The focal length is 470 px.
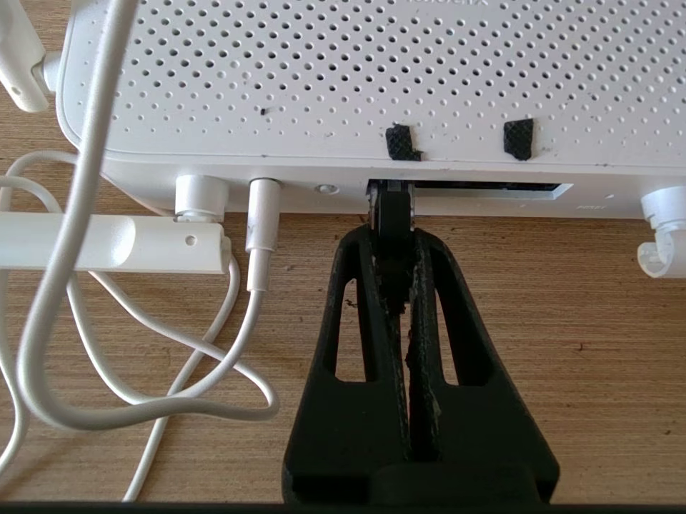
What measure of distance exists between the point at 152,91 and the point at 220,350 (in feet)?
0.26

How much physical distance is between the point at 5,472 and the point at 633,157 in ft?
0.67

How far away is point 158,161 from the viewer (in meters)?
0.12

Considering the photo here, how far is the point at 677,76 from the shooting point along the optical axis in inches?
4.95

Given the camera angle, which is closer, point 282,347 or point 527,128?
point 527,128

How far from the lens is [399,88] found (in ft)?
0.40

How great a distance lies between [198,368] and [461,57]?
0.404 feet

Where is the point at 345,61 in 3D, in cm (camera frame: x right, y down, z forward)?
(0.1, -5.2, 12.4)

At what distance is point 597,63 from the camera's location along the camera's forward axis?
0.13 meters

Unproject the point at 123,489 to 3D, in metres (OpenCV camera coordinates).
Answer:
(-0.069, 0.073, 0.145)

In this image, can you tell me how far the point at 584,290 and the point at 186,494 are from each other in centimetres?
14.8

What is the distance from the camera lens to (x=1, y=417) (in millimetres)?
148

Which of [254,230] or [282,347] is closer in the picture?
[254,230]

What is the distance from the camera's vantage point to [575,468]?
150 millimetres

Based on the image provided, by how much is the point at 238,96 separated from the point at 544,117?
0.265 feet

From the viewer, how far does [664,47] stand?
127mm

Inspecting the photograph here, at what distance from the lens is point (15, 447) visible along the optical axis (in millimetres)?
144

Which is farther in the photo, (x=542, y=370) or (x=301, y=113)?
(x=542, y=370)

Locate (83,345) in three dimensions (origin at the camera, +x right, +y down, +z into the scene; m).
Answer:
(-0.085, 0.029, 0.153)

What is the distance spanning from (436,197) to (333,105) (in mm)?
42

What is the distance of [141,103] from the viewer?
0.12 meters
